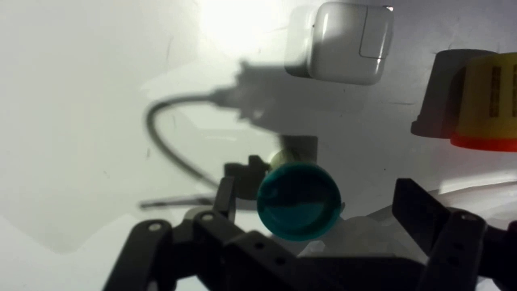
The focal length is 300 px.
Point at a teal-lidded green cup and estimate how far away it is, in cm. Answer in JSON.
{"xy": [299, 196], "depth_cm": 17.8}
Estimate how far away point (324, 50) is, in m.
0.177
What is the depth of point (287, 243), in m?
0.249
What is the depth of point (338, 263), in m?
0.093
